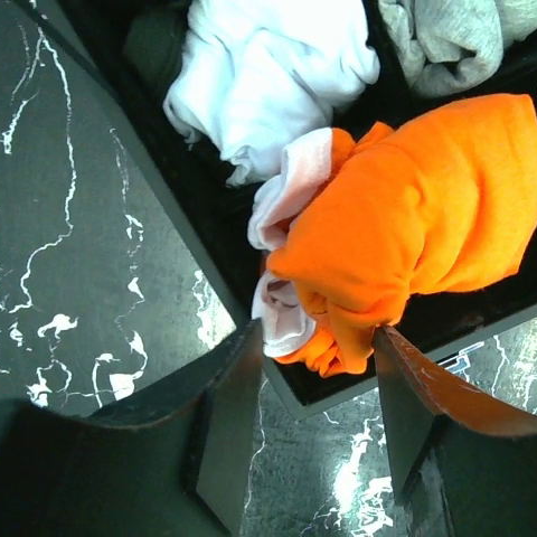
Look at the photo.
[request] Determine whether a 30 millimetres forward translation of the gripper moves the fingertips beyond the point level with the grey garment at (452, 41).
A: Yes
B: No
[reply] B
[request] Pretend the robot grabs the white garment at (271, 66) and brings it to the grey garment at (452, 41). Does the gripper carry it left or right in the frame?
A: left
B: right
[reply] B
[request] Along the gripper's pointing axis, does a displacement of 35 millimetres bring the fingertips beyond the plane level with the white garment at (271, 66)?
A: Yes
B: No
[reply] B
